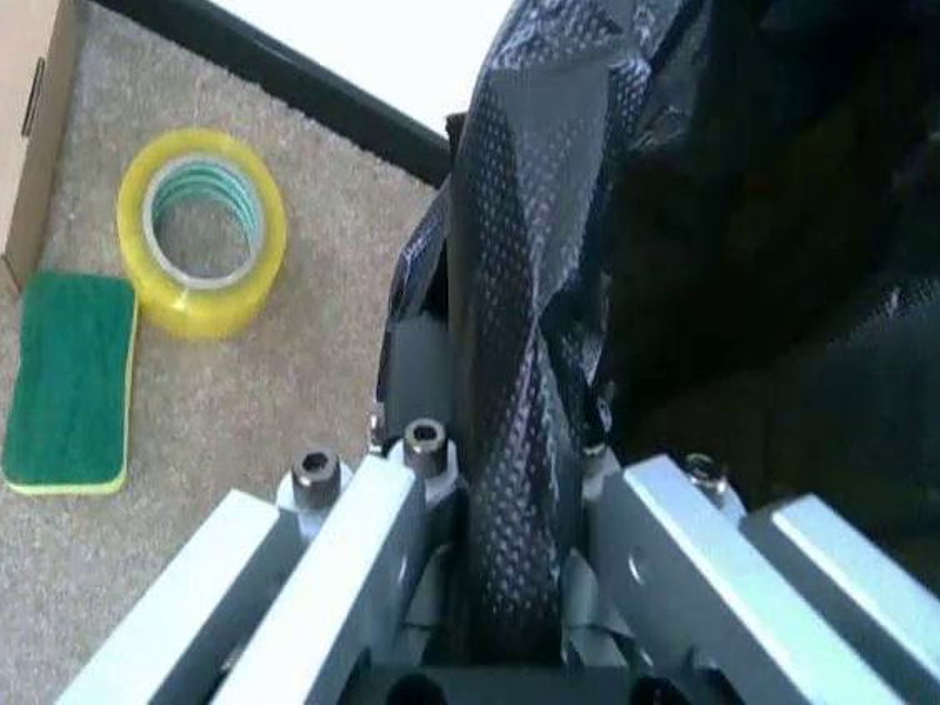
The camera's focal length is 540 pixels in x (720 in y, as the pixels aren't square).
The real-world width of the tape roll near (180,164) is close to twelve centimetres.
